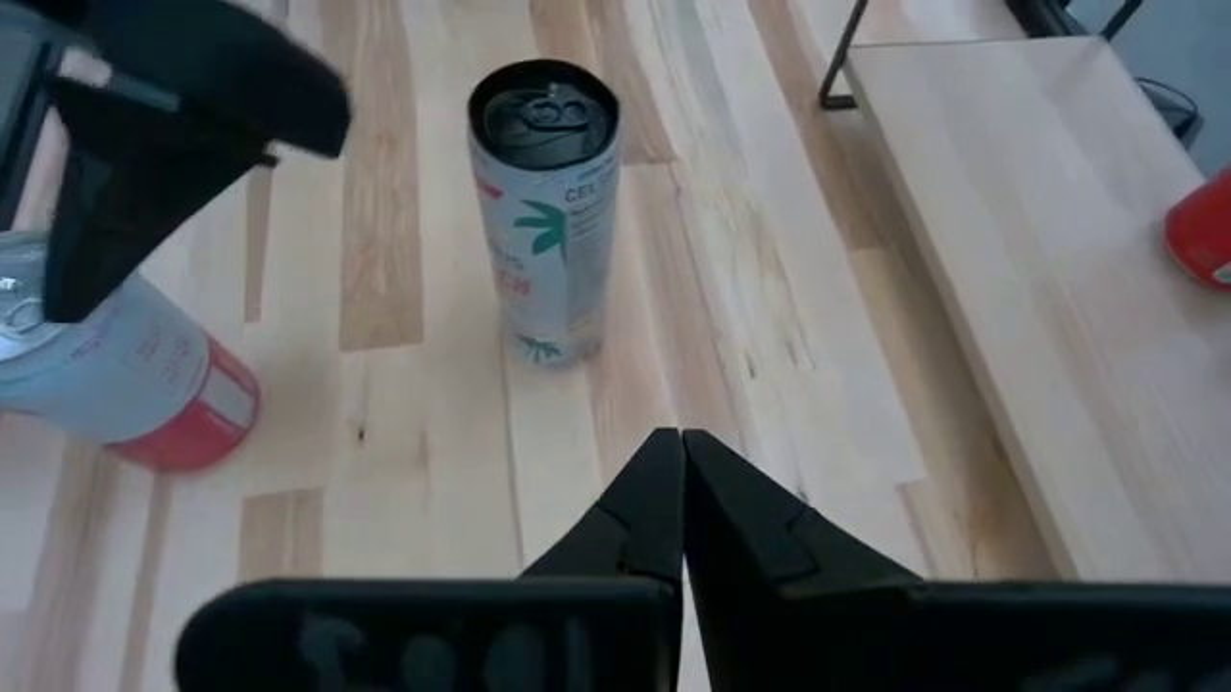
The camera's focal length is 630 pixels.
Question: To keep a tool well away from the pink can at pixel (129, 377), on which side of the red cola can at pixel (1199, 218) should it wait, left or right in the image?
Answer: right

Question: Is pulling the pink can at pixel (129, 377) to the left in the photo a way to move it away from the black-topped can at pixel (545, 108)?
Answer: yes

Question: If something moved straight from the lens to each object at the same pace, which trip, to the black-topped can at pixel (545, 108) or the red cola can at pixel (1199, 218), would be quicker?
Answer: the black-topped can

Question: From the camera's perspective, is 'to the right of the red cola can at pixel (1199, 218)' a wrong description of where the black-topped can at pixel (545, 108) is?
Answer: yes

Question: If the photo is trimmed a little at a time from the top, which of the red cola can at pixel (1199, 218) or the black-topped can at pixel (545, 108) gets cut off first?
Answer: the black-topped can

